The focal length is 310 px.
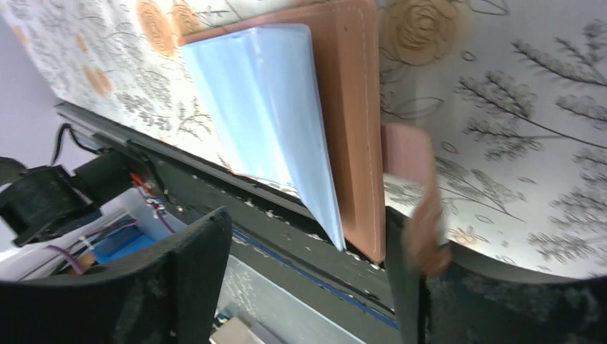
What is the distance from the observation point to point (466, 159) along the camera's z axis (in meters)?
0.124

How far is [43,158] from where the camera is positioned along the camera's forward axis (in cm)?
63.5

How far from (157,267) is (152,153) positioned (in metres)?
0.343

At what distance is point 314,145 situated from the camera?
0.136 m

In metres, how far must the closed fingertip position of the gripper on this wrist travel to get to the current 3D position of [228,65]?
0.093

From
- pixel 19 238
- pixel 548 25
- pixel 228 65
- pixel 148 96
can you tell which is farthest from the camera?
pixel 19 238

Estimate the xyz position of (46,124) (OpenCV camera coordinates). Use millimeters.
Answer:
(-526, -104, 620)

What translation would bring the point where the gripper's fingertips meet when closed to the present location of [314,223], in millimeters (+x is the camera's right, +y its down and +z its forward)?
(7, 18, 90)

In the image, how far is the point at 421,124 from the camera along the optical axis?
0.128m

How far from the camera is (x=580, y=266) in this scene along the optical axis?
118 millimetres

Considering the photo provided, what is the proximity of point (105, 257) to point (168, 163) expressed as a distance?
1.786 feet

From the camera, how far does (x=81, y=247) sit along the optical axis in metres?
0.722

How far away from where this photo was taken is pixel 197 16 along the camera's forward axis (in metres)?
0.179

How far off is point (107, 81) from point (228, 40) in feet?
0.830

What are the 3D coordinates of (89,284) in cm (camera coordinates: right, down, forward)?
(-4.1, 2.1, 5.8)

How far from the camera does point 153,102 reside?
29.0 cm

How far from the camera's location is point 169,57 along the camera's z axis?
0.739ft

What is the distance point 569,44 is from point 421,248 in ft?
0.232

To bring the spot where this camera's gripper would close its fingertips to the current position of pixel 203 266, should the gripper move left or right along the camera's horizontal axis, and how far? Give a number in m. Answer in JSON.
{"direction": "left", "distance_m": 0.036}

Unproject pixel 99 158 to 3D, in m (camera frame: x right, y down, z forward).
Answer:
(-0.293, -0.024, 0.436)

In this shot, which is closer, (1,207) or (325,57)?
(325,57)

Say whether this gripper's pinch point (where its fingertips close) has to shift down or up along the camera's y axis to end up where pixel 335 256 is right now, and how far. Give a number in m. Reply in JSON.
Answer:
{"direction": "down", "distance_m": 0.042}

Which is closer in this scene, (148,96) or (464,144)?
(464,144)

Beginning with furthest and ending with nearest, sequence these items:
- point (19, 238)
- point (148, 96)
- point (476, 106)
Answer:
point (19, 238)
point (148, 96)
point (476, 106)

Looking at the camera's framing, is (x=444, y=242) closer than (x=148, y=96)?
Yes

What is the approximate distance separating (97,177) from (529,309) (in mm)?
491

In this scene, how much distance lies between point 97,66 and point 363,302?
0.361 meters
